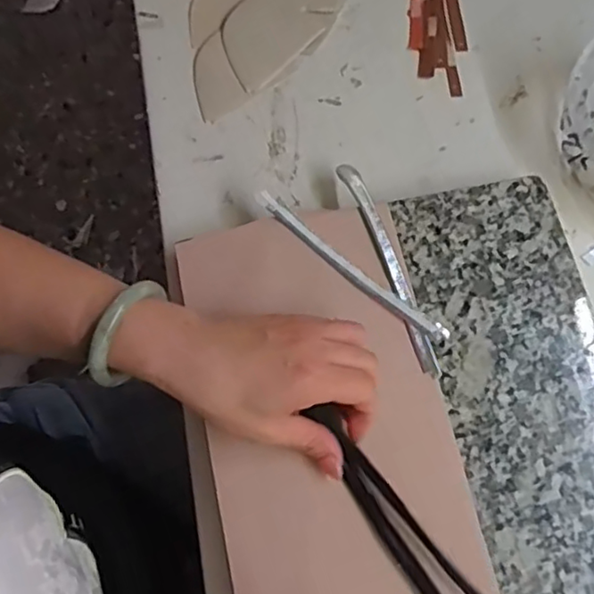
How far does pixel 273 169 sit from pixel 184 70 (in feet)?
0.39

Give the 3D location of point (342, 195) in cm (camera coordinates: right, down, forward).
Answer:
(3.5, -8.0, 48.6)

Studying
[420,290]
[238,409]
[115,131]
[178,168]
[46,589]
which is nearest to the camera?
[46,589]

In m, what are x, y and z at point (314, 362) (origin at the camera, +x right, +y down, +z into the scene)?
(0.010, 0.037, 0.353)

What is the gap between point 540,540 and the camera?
38.7 cm

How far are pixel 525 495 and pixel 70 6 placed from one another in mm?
1459

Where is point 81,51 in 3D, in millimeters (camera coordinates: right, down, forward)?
(-484, -553, 1390)

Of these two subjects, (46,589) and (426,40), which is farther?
(426,40)

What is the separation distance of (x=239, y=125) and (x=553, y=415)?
0.32 meters

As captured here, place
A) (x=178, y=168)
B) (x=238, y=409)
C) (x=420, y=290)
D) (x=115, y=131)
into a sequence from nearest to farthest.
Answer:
(x=238, y=409) < (x=420, y=290) < (x=178, y=168) < (x=115, y=131)

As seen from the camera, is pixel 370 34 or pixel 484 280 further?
pixel 370 34

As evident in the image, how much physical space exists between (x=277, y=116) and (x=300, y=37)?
7.6 centimetres

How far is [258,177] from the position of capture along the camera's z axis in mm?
486

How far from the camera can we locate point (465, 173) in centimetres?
49.7

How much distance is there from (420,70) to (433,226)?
0.16 meters

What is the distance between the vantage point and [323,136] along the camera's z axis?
0.50m

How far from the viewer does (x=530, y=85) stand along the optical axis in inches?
20.48

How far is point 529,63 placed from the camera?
0.53 meters

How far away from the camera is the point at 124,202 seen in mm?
1259

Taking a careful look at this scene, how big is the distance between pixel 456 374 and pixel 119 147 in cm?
106.8

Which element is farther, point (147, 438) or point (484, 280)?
point (147, 438)

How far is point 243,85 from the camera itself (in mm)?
508

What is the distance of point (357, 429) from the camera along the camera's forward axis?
15.15 inches
